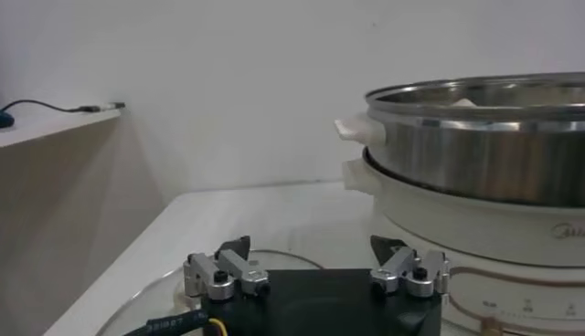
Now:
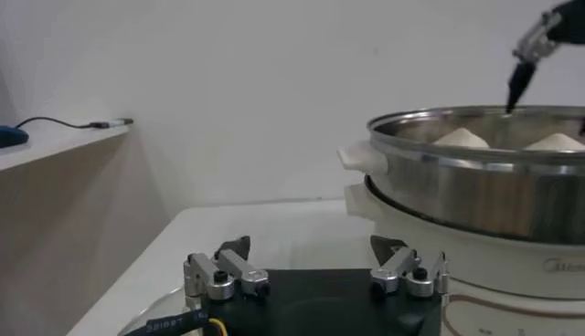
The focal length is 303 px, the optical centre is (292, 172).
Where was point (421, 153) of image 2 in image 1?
[422, 118]
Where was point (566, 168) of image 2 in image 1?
[576, 124]
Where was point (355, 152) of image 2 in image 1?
[352, 123]
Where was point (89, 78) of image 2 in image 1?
[77, 60]
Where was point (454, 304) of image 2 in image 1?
[458, 276]
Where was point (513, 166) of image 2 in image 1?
[519, 125]
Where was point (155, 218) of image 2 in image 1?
[151, 205]
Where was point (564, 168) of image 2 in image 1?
[574, 124]
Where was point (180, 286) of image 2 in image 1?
[173, 270]
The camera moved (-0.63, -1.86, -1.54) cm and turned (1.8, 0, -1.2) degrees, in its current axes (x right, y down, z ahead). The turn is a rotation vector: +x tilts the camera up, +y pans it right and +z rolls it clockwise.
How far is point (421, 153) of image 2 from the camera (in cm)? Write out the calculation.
In image 1: (422, 118)
Lens distortion: small
Without the rotation = (422, 118) rotated by (-1.8, 0, 1.2) degrees = (422, 130)
Shift in y = 130 - 153 = -23 px
Pixels from centre = 130 - 172 = -42 px
Depth = (focal length * move down - pixels from centre * move ahead) / shift = (303 * (-1.86) - (-42) * (-1.54)) / (-23) = (-563.58 - 64.68) / (-23) = -628.26 / (-23) = 27.3 cm
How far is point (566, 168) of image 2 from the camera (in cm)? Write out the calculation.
In image 1: (576, 124)
Lens distortion: small
Without the rotation = (576, 124) rotated by (-1.8, 0, 1.2) degrees = (576, 140)
Shift in y = 140 - 168 = -28 px
Pixels from centre = 140 - 172 = -32 px
Depth = (focal length * move down - pixels from centre * move ahead) / shift = (303 * (-1.86) - (-32) * (-1.54)) / (-28) = (-563.58 - 49.28) / (-28) = -612.86 / (-28) = 21.9 cm
